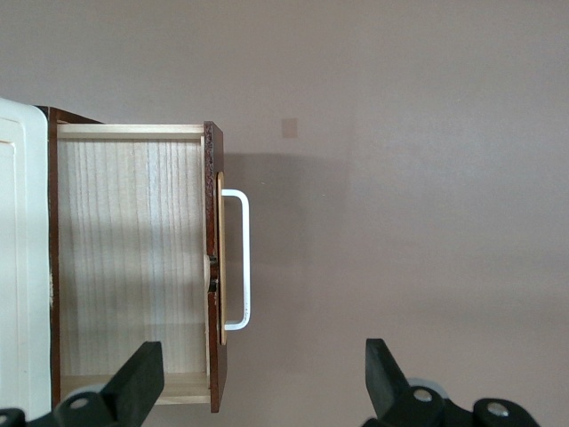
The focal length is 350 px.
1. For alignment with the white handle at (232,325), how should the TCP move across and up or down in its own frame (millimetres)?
Left: 54 millimetres, down: 122 millimetres
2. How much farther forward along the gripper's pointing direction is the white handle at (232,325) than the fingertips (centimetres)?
24.7 centimetres
